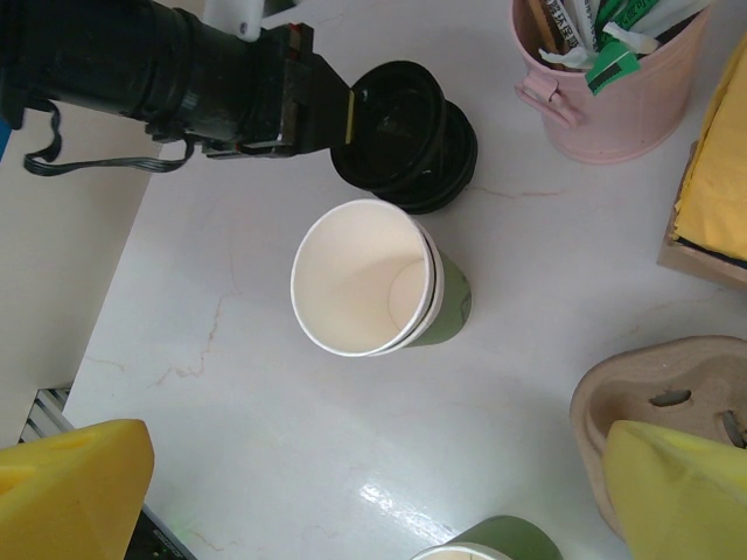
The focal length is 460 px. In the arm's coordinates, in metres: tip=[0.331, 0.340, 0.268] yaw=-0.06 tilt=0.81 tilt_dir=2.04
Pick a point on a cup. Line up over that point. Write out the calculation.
Cup: pixel (371, 279)
Where the gripper would land: (548, 398)
Gap right in the picture ≈ -0.110 m
Gap up in the picture ≈ 0.084 m
Picture right, in the arm's axes = (cos(yaw), sin(yaw)) = (cos(-0.06), sin(-0.06)) = (0.998, -0.060)
Picture up, in the arm's axes = (-sin(yaw), cos(yaw)) = (0.060, 0.998)
Move = gap right * picture right + gap up * picture up = -0.110 * (0.998, -0.060) + 0.084 * (0.060, 0.998) = (-0.105, 0.090) m
New position = tip + move = (0.331, 0.340) + (-0.105, 0.090) = (0.226, 0.430) m
Length of the move = sqrt((-0.105)^2 + 0.090^2) = 0.138 m
Lined up before the move (within 0.02 m)? 0.138 >= 0.02, so no
